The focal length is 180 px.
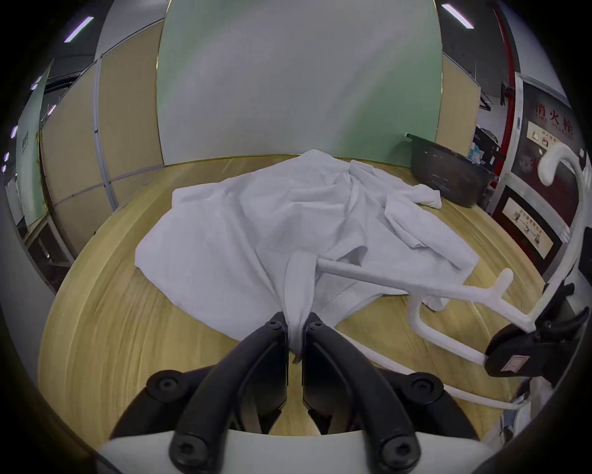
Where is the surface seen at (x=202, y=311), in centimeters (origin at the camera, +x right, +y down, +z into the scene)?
(-8.4, 6.7, 13.4)

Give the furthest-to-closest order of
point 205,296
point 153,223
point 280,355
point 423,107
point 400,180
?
point 423,107 → point 400,180 → point 153,223 → point 205,296 → point 280,355

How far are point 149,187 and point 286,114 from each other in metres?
0.482

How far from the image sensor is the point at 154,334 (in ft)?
0.368

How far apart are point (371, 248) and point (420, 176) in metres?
0.471

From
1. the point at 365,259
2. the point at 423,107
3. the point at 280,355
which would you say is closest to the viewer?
the point at 280,355

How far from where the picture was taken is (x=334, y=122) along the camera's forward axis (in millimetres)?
518

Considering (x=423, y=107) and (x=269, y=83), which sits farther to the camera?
(x=423, y=107)

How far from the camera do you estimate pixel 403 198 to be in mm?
283

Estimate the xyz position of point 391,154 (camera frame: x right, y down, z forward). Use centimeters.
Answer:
(38.7, -34.1, 59.7)

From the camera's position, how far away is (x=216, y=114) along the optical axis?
17.71 inches

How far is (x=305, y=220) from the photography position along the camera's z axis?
0.744 feet

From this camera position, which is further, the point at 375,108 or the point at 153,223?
the point at 375,108

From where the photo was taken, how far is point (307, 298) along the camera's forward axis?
114mm

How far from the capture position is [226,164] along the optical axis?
1.594 feet

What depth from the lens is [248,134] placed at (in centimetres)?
51.4

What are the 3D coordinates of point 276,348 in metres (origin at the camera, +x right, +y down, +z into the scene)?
(-0.010, 0.054, 0.074)

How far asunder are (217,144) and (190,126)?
0.124m

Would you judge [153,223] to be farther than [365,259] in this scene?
Yes

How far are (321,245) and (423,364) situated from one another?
0.167m

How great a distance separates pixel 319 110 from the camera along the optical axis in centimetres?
48.9

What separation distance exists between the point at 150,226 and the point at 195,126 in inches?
17.15

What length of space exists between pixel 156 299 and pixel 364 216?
0.294 metres
